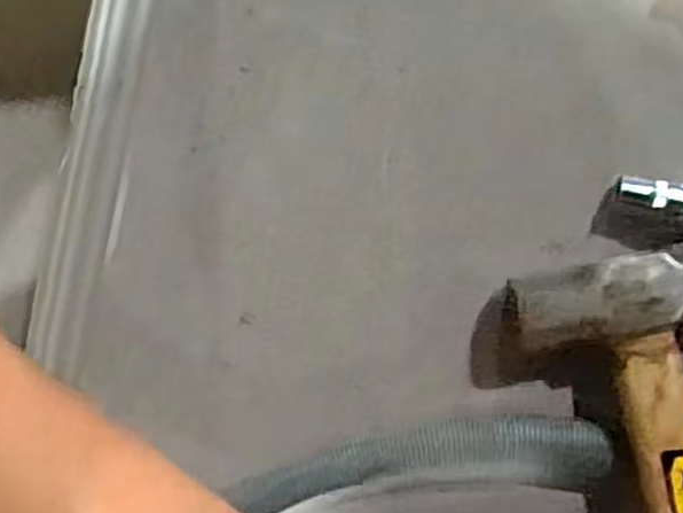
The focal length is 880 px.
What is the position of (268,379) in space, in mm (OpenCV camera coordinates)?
(-41, 67, 490)

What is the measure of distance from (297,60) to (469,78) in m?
0.092

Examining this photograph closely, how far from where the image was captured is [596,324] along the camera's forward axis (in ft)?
1.494

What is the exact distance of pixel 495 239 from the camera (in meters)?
0.472

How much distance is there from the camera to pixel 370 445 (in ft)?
1.609

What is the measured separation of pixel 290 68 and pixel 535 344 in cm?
19.3

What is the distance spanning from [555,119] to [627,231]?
0.067m

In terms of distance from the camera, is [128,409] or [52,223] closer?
[52,223]

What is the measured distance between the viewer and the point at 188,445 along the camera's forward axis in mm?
489

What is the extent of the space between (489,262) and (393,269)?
0.050 meters

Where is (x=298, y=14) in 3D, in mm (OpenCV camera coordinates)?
(-24, -131, 468)

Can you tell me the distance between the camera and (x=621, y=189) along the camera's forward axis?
0.458 m

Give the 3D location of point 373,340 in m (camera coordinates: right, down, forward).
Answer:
(0.016, 0.045, 0.486)

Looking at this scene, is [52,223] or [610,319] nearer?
[52,223]

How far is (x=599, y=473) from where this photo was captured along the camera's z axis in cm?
47.0

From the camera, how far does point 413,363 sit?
1.591ft

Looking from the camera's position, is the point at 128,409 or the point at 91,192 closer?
the point at 91,192

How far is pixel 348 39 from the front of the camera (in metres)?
0.470

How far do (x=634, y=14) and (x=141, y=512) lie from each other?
346 mm

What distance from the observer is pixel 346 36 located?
18.49 inches

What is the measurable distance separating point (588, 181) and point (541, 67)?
0.210ft
